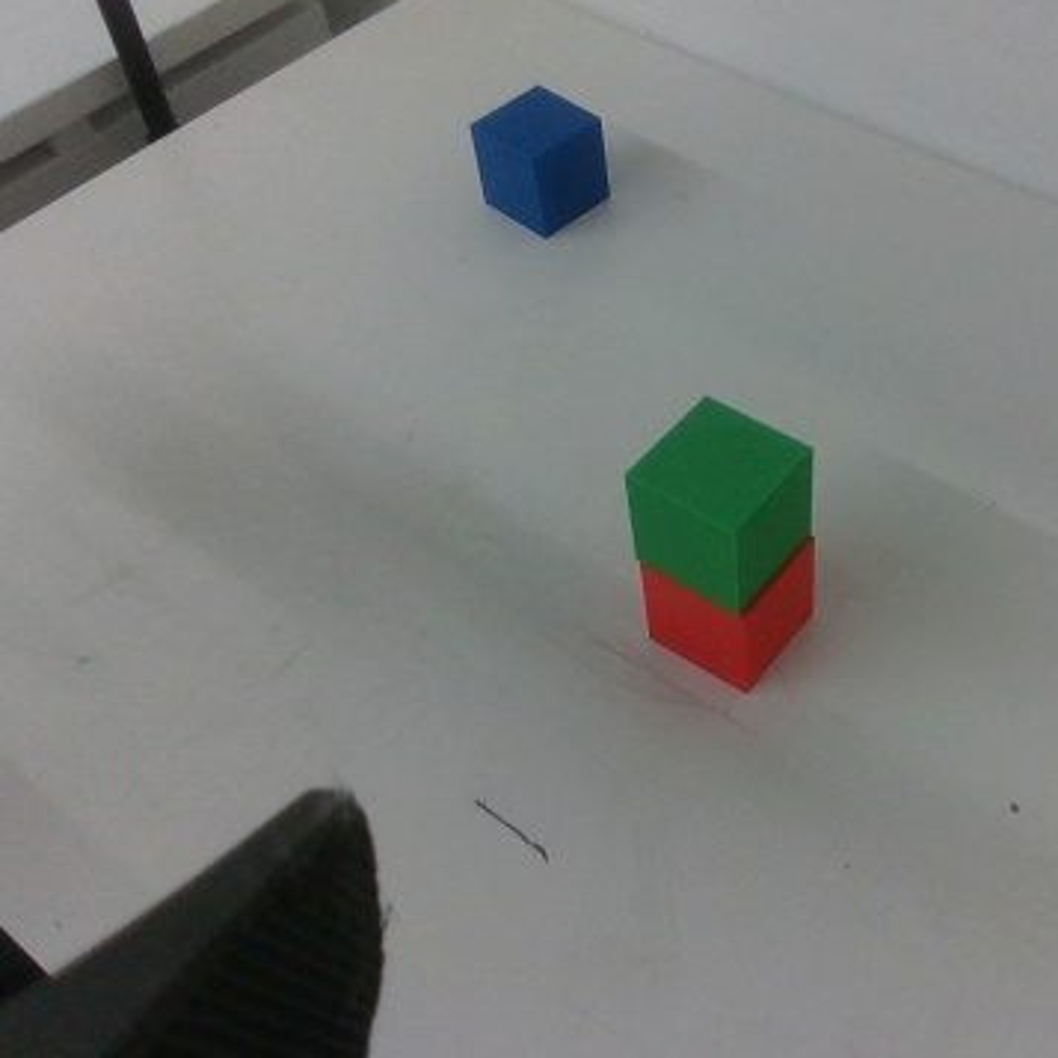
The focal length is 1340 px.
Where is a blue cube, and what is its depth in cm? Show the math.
Location: (540, 161)
Endpoints: (507, 101), (577, 219)
Span in the image = sqrt((577 - 507)**2 + (219 - 101)**2) = 137 px
Actual span ~ 7.1 cm
Depth = focal length * actual span / span in the image = 1340 * 7.1 / 137 = 69.4 cm
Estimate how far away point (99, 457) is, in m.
0.641
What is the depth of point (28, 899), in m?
0.496
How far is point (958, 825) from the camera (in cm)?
50.5
